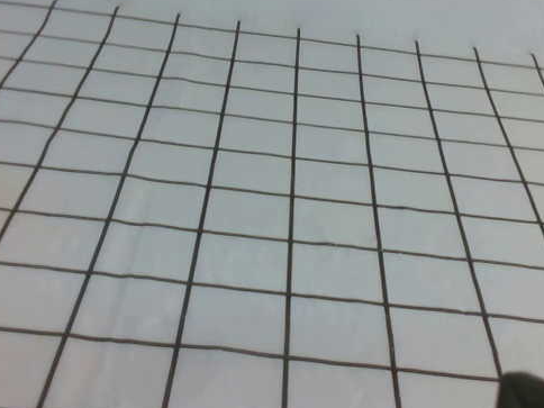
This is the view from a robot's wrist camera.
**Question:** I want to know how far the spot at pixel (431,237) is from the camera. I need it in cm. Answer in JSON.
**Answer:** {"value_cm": 35.5}

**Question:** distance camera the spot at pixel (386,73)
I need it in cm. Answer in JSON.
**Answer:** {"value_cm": 47.9}

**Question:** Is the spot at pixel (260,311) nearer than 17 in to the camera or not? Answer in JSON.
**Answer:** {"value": true}

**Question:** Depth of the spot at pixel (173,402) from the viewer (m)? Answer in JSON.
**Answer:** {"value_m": 0.261}

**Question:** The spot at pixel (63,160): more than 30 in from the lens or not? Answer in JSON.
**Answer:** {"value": false}

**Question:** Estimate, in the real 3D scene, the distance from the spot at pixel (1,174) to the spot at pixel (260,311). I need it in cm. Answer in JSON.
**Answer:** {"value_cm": 15.4}

